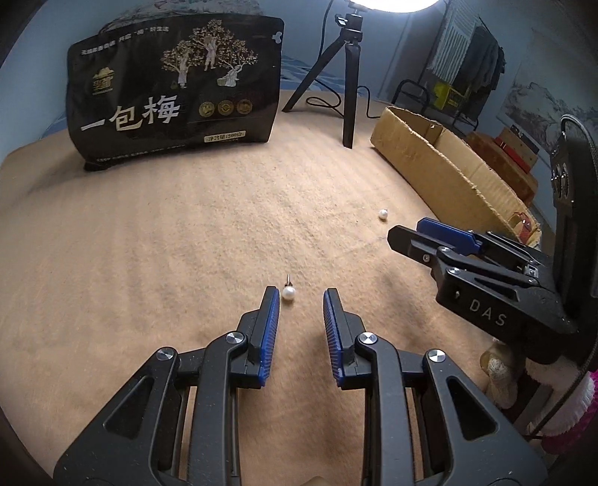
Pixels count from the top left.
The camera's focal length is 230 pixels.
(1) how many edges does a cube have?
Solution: a cube has 12 edges.
(2) how much deeper in the frame is the spot at pixel 428,274 than the spot at pixel 422,381
Solution: 0.116 meters
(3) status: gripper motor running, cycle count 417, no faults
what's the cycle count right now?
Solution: 417 cycles
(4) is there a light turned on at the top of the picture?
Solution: yes, there is
(5) How much farther off is the black snack bag at 175,93 than the spot at 186,243?
Solution: 0.025 meters
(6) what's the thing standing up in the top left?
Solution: a black packaging bag
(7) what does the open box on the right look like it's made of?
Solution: cardboard
